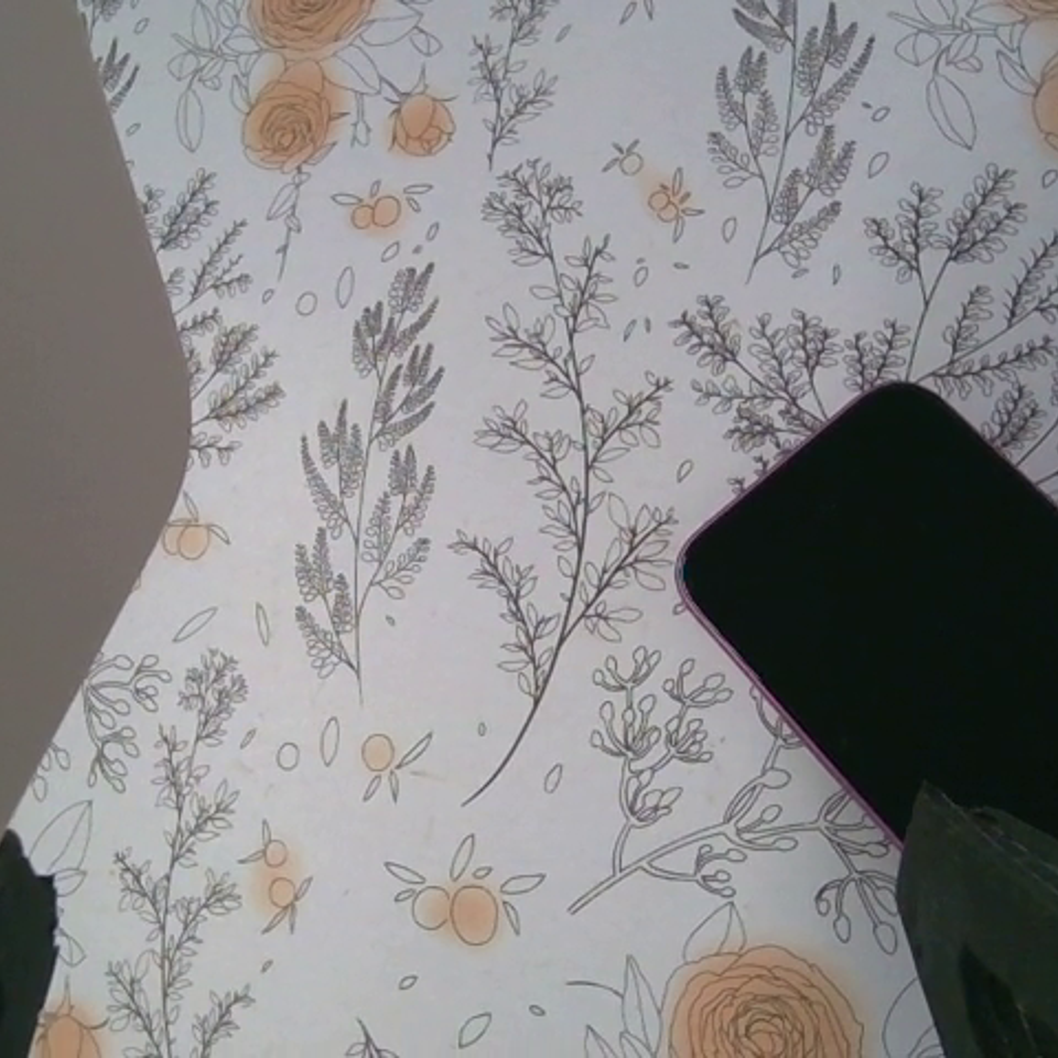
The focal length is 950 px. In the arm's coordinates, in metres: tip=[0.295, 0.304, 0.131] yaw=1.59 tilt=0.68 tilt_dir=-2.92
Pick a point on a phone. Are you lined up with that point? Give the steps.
Phone: at (975, 662)
Going straight down, the gripper lands at: (589, 806)
Error right in the image ~ 0.081 m
Error up in the image ~ 0.028 m
Image right, in the arm's axes = (cos(yaw), sin(yaw)) = (cos(1.59), sin(1.59)) = (-0.019, 1.000)
Image up, in the arm's axes = (-sin(yaw), cos(yaw)) = (-1.000, -0.019)
Move = error right * image right + error up * image up = 0.081 * (-0.019, 1.000) + 0.028 * (-1.000, -0.019) = (-0.030, 0.080) m
New position = tip + move = (0.295, 0.304) + (-0.030, 0.080) = (0.265, 0.384) m
Length of the move = sqrt((-0.030)**2 + 0.080**2) = 0.085 m
Lined up (within 0.02 m)? 0.085 >= 0.02, so no
